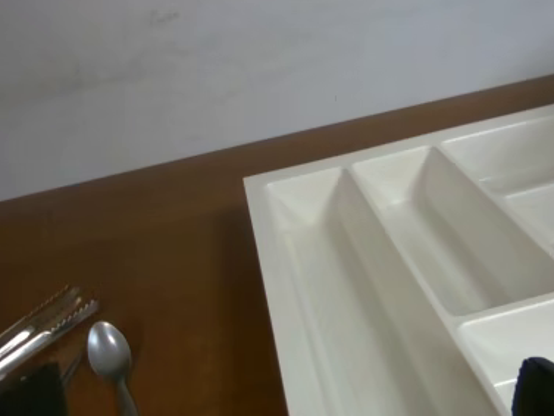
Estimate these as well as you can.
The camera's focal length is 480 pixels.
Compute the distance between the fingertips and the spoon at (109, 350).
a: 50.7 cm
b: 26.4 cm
b: 26.4 cm
